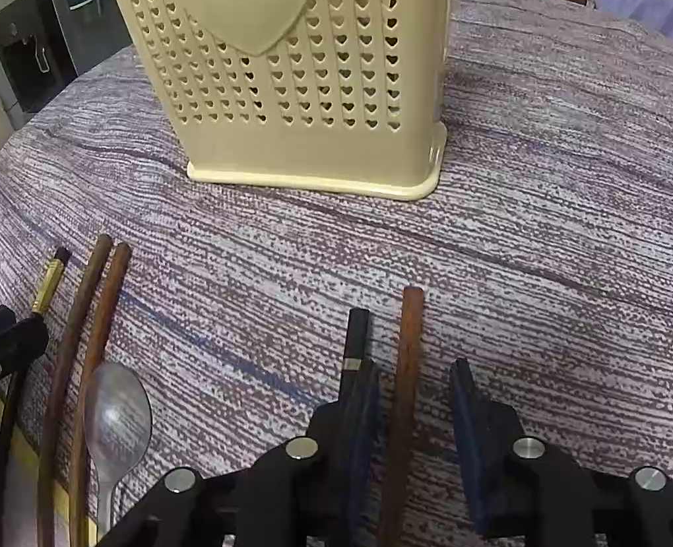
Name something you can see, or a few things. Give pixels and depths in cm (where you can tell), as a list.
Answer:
- silver ring [353, 364]
- worktop [609, 253]: 14.1 cm
- cream perforated utensil holder [280, 41]: 12.6 cm
- brown chopstick [408, 370]: 12.6 cm

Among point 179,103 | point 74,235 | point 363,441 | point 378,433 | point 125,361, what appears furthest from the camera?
point 74,235

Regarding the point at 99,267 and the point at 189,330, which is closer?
the point at 189,330

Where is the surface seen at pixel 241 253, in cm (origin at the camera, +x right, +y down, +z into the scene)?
(-4.0, -0.8, 16.8)

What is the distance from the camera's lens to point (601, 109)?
19.9 centimetres

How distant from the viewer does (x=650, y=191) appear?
0.510 feet

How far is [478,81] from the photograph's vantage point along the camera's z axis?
0.227m

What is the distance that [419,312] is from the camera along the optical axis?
0.137 metres

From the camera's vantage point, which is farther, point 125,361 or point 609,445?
point 125,361

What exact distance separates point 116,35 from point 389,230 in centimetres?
96.3

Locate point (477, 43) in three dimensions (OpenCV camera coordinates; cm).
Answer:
(10.1, -17.8, 26.2)

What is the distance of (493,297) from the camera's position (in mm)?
139

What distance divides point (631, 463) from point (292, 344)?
123 millimetres

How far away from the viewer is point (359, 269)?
0.155 m

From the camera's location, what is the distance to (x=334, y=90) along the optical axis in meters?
0.140

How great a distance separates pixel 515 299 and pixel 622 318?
4.4 centimetres

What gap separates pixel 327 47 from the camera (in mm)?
125

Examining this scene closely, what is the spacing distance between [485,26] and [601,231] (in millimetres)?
240
